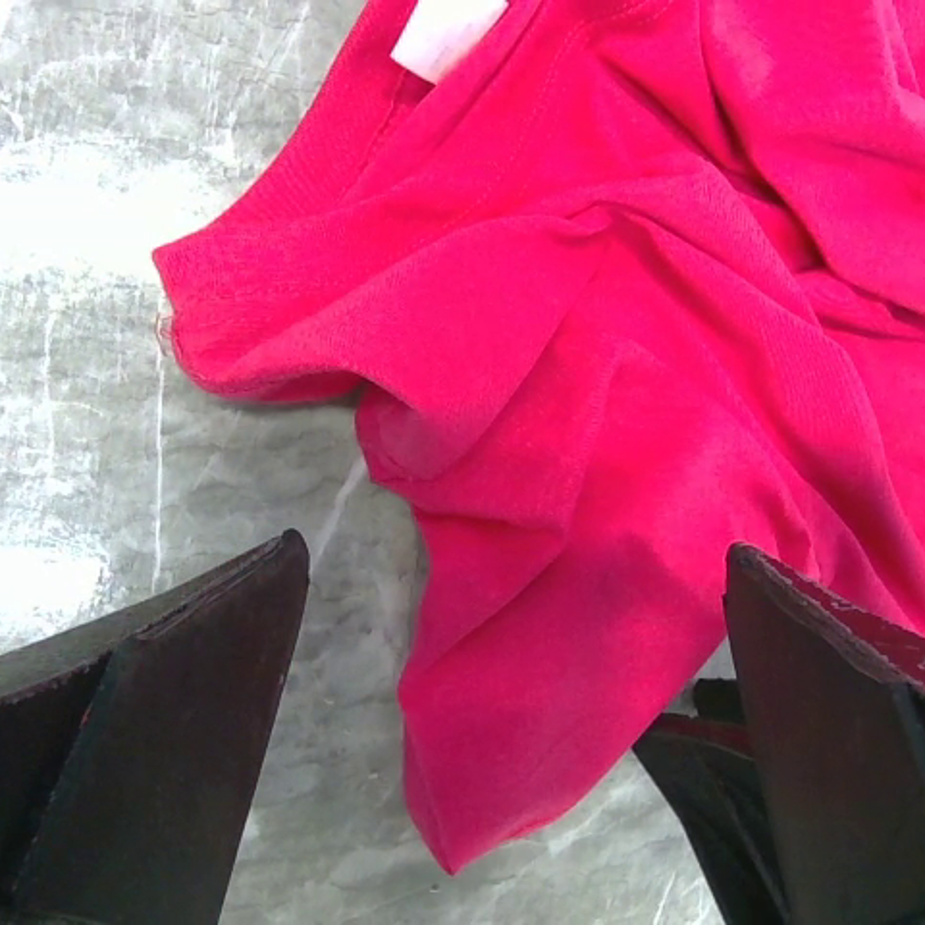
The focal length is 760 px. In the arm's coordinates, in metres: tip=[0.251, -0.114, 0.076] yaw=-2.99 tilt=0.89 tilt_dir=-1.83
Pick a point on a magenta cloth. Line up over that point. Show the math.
Magenta cloth: at (791, 278)
Where the gripper would land: (427, 517)
Gap right in the image ≈ 0.103 m
Gap up in the image ≈ 0.068 m
Image right, in the arm's axes = (cos(yaw), sin(yaw)) = (cos(-2.99), sin(-2.99)) = (-0.989, -0.151)
Image up, in the arm's axes = (-sin(yaw), cos(yaw)) = (0.151, -0.989)
Move = gap right * image right + gap up * image up = 0.103 * (-0.989, -0.151) + 0.068 * (0.151, -0.989) = (-0.092, -0.083) m
New position = tip + move = (0.251, -0.114) + (-0.092, -0.083) = (0.159, -0.197) m
Distance to move = sqrt((-0.092)^2 + (-0.083)^2) = 0.124 m
Lined up already (within 0.02 m)? 0.124 >= 0.02, so no
